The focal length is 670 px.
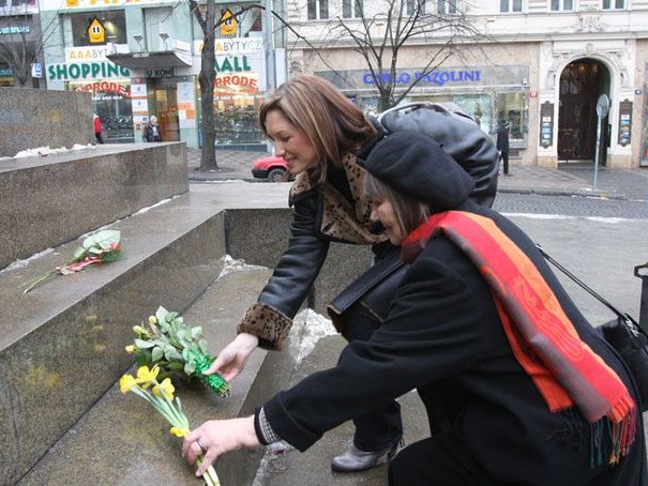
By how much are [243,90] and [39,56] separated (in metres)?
8.76

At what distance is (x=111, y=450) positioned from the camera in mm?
2222

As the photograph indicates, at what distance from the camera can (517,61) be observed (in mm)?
24180

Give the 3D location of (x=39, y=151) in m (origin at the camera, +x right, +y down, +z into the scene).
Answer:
(-1.88, -0.60, 4.37)

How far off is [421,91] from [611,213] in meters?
13.1

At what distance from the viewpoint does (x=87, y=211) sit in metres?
3.88

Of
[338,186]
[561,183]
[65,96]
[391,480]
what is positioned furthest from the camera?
[561,183]

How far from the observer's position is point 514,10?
79.6 feet

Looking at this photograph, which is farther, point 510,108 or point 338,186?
point 510,108

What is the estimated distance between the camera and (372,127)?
260 cm

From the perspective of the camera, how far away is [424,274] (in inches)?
63.5

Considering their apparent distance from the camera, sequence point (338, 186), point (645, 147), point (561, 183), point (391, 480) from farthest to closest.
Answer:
point (645, 147) > point (561, 183) > point (338, 186) > point (391, 480)

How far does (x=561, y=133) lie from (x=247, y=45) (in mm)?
12753

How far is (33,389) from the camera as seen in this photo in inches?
84.5

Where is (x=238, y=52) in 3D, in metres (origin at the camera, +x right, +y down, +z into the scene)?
(-3.40, -7.53, 26.44)

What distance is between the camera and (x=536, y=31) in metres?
23.9

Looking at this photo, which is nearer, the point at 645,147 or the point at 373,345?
the point at 373,345

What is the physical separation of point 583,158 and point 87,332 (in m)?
26.5

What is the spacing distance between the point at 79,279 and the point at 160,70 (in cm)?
2580

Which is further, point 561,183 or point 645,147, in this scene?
point 645,147

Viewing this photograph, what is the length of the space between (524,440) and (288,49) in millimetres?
25160

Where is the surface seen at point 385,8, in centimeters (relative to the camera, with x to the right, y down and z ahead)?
(229, -884, 2520)

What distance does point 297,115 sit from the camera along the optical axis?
7.96 feet
